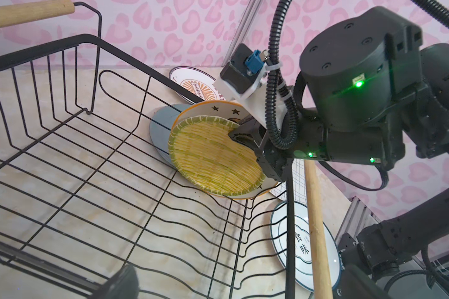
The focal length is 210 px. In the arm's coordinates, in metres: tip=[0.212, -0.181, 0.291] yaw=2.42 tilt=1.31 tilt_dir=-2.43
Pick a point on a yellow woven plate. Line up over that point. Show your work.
Yellow woven plate: at (214, 157)
Going straight down, the gripper lands: below the image
Error right in the image ≈ 0.042 m
Error up in the image ≈ 0.242 m
Image right, in the arm's axes = (cos(yaw), sin(yaw)) = (cos(2.42), sin(2.42)) = (-0.751, 0.661)
Image up, in the arm's axes = (-sin(yaw), cos(yaw)) = (-0.661, -0.751)
Move = error right × image right + error up × image up = 0.042 × (-0.751, 0.661) + 0.242 × (-0.661, -0.751) = (-0.192, -0.154) m
New position = tip + move = (0.212, -0.181) + (-0.192, -0.154) = (0.020, -0.335) m
Length of the move = √((-0.192)² + (-0.154)²) = 0.246 m
Lined up before moving (within 0.02 m)? 0.246 ≥ 0.02, so no
